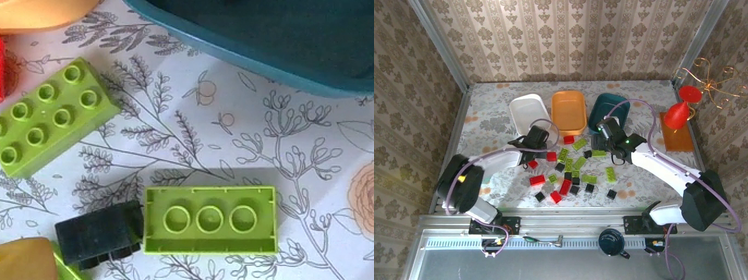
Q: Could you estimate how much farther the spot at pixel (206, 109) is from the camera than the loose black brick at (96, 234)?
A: 1.2 inches
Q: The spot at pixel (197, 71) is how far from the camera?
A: 9.1 inches
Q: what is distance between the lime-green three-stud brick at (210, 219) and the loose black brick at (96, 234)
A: 2.1 inches
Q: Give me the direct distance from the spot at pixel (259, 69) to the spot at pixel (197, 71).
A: 2.2 inches
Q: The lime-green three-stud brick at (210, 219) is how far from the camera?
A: 8.4 inches
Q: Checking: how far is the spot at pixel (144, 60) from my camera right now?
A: 9.3 inches
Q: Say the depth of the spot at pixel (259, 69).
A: 7.2 inches
